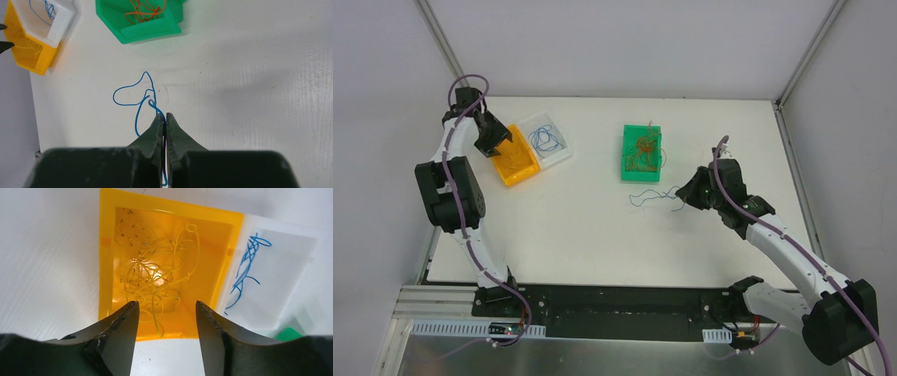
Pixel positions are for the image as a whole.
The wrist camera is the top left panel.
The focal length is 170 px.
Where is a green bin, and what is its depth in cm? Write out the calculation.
Position in the image: (150, 33)
Edge pixels: (103, 22), (181, 22)
Size in pixels = 181 - 103 = 78 px
True size ≈ 12.5 cm
Distance = focal length * true size / size in pixels = 170 * 12.5 / 78 = 27.2 cm
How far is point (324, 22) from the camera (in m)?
0.181
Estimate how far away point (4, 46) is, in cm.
45.2
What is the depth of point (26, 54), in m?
0.496
